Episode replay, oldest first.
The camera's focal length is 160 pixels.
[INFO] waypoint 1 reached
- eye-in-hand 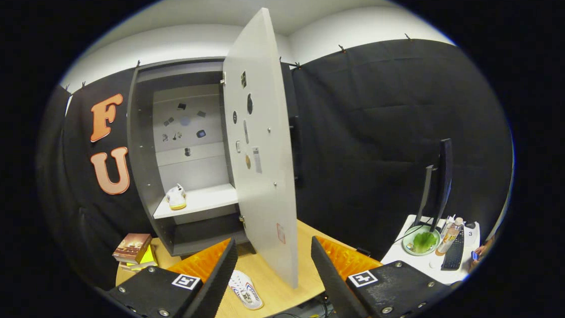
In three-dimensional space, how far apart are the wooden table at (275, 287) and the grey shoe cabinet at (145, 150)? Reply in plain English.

Going straight from the wooden table at (275, 287) to the grey shoe cabinet at (145, 150) covers 0.715 metres.

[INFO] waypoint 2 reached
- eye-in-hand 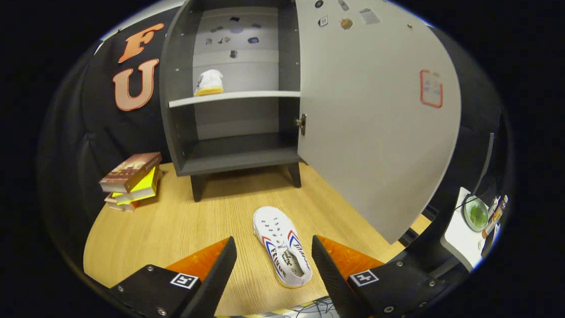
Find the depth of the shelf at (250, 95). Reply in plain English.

The z-distance from the camera to the shelf at (250, 95) is 0.342 metres.

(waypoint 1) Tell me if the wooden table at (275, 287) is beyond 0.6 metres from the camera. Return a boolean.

False

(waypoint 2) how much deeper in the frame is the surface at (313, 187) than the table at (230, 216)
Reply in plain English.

The range offset of the surface at (313, 187) beyond the table at (230, 216) is 0.121 metres.

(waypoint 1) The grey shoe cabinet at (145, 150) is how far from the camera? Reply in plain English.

Relative to the camera, the grey shoe cabinet at (145, 150) sits at a depth of 0.455 metres.

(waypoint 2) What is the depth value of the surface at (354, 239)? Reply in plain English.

The distance from the camera to the surface at (354, 239) is 0.292 metres.

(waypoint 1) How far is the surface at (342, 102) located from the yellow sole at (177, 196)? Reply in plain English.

The Euclidean distance from the surface at (342, 102) to the yellow sole at (177, 196) measures 1.026 metres.

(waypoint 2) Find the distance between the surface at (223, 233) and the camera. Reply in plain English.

The surface at (223, 233) has a depth from the camera of 0.308 metres.

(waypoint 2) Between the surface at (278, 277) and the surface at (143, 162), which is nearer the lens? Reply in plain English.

Of the surface at (278, 277) and the surface at (143, 162), the one nearer the lens is the surface at (278, 277).

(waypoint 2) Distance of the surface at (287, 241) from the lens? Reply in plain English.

The surface at (287, 241) lies at roughly 0.257 metres from the camera.

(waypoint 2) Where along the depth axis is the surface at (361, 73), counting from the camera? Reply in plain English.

The surface at (361, 73) sits 0.195 metres from the camera.

